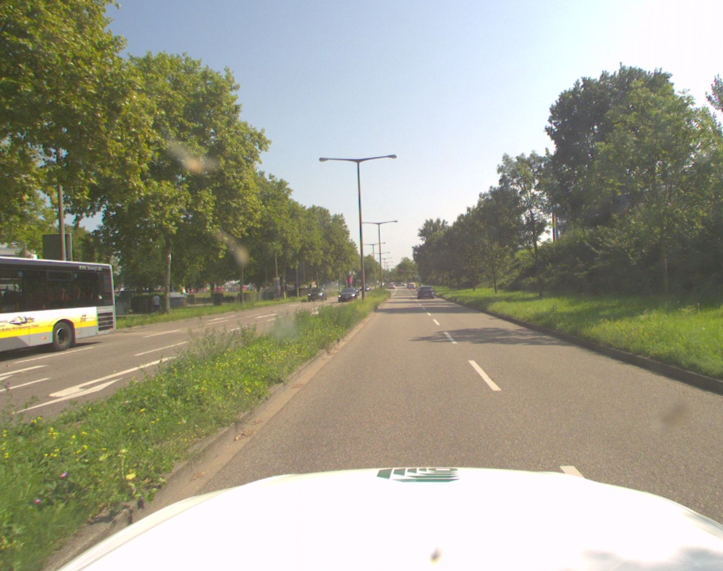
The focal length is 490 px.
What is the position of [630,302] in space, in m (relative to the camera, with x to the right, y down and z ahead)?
(11.03, 0.70, 19.08)

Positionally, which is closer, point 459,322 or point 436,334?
point 436,334

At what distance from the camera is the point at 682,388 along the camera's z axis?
671 cm

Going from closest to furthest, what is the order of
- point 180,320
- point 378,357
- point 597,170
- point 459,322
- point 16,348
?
point 378,357 → point 16,348 → point 597,170 → point 459,322 → point 180,320

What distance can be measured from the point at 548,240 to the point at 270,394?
44.8 meters

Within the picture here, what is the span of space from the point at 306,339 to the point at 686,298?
14727 mm

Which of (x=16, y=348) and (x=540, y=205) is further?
(x=540, y=205)

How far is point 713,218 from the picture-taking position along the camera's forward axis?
17248mm

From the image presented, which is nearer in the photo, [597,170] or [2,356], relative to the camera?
[2,356]

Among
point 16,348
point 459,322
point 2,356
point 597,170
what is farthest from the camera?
point 459,322

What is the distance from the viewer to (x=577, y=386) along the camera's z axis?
23.3 ft

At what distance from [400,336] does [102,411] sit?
10241 millimetres

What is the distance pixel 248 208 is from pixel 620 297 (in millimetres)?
20600

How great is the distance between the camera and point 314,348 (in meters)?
10.1

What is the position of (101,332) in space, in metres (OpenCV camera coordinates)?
(-8.62, 1.58, 17.67)

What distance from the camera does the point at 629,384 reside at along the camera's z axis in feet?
23.4

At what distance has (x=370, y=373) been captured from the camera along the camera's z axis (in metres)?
8.78

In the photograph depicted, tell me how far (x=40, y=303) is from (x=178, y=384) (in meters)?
11.5

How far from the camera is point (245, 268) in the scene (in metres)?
48.8

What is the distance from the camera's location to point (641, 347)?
8886 millimetres

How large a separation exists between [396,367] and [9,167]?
753 inches

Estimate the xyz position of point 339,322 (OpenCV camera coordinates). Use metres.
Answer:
(-0.54, 1.07, 14.47)

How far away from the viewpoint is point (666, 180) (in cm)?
1372
